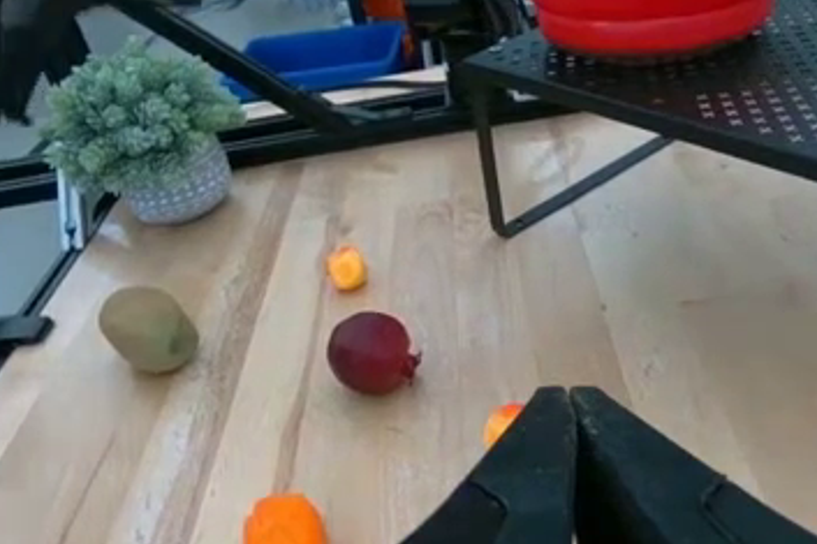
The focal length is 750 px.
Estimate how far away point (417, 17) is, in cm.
67.0
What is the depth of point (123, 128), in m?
0.575
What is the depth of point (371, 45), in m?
2.562
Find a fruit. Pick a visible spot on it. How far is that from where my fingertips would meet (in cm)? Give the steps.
Where the fingertips would meet: pixel (562, 417), depth ≈ 10.9 cm
Fruit: pixel (373, 362), depth ≈ 42.4 cm
Ahead = object depth - fingertip depth = 42.4 - 10.9 = 31.5 cm
Right of the fingertips ≈ -7.7 cm
Down from the fingertips ≈ 2.2 cm
Straight-line distance = √(ahead² + right² + down²) = √(31.5² + (-7.7)² + 2.2²) = 32.5 cm
